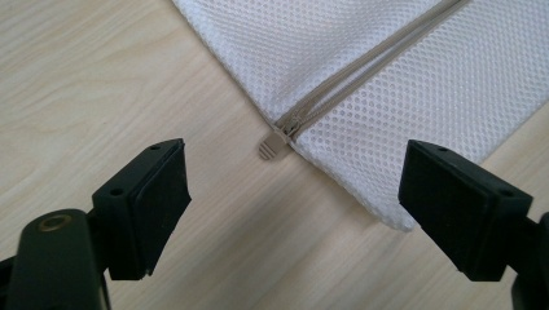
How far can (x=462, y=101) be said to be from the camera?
16.9 cm

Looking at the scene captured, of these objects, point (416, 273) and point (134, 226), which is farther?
point (416, 273)

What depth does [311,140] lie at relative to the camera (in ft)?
0.511

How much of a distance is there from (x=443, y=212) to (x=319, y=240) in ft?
0.249

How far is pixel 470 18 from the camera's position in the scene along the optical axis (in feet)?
0.587

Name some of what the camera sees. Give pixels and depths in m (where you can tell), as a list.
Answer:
- white mesh laundry bag (402, 78)
- desk (97, 78): 0.156 m
- beige zipper (363, 63): 0.164 m

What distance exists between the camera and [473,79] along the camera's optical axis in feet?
0.565

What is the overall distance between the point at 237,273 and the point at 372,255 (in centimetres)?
7.1

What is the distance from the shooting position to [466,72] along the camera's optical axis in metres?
0.173

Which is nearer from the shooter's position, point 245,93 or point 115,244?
point 115,244

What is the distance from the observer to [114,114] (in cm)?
15.2

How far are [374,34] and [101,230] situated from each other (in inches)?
6.84

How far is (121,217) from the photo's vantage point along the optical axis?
0.216 feet

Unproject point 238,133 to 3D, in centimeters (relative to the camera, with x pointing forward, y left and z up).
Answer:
(15.6, 2.0, 1.2)

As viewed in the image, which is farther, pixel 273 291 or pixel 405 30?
pixel 405 30

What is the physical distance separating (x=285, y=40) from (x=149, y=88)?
84 millimetres

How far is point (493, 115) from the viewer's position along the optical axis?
0.552ft

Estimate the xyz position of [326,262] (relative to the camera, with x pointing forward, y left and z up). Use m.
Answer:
(0.146, -0.027, -0.056)
